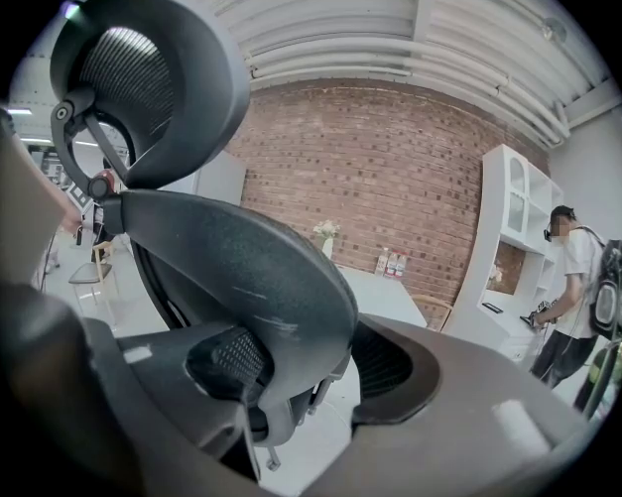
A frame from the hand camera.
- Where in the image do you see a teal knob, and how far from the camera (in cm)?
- This image doesn't seem to have a teal knob in it.
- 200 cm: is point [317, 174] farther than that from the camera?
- nope
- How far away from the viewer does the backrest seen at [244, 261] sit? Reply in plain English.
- That's 6.1 cm.
